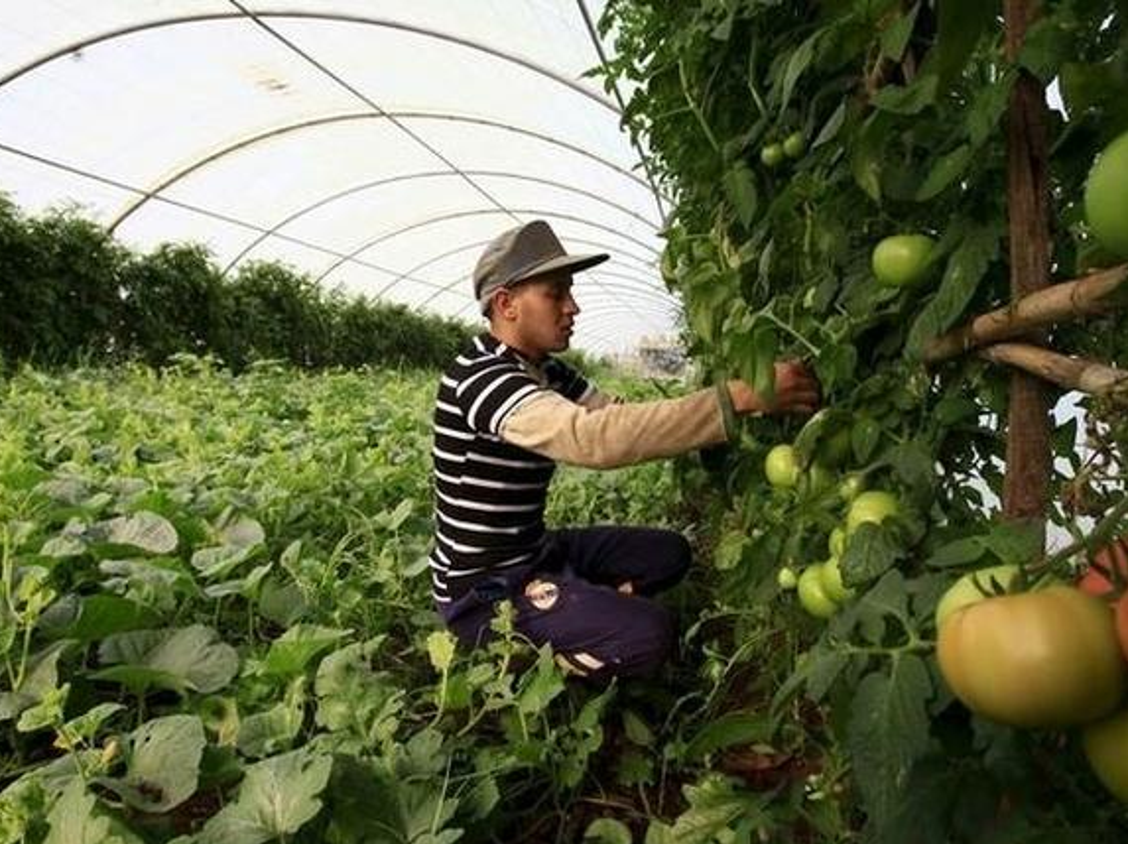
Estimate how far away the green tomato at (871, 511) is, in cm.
100.7
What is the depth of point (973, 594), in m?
0.59
